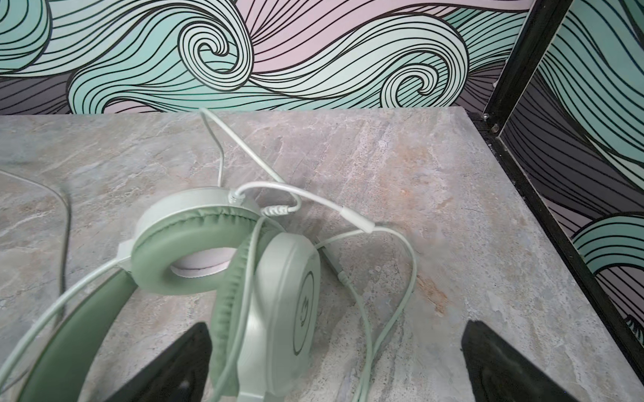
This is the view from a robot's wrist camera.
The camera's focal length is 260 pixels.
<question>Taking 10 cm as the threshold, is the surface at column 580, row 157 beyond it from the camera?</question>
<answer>yep</answer>
